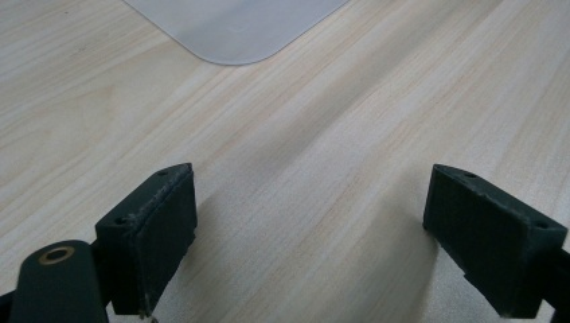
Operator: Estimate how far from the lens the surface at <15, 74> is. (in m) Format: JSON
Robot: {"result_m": 0.143}
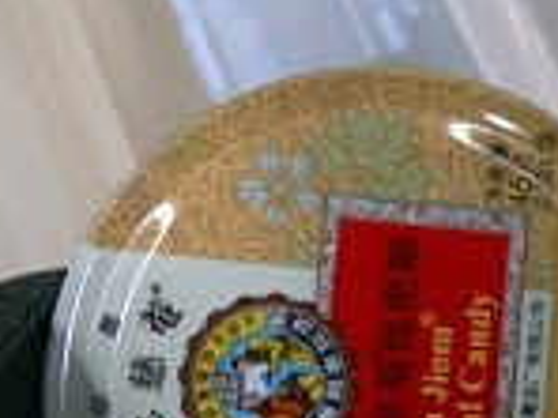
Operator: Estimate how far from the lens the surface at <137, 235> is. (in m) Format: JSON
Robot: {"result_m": 0.083}
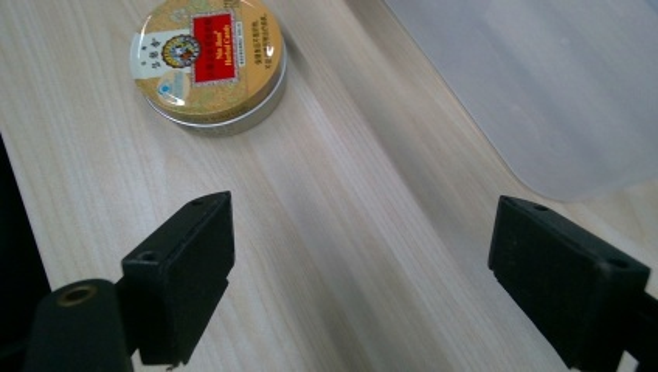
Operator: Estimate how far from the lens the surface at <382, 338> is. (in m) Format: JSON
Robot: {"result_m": 0.141}
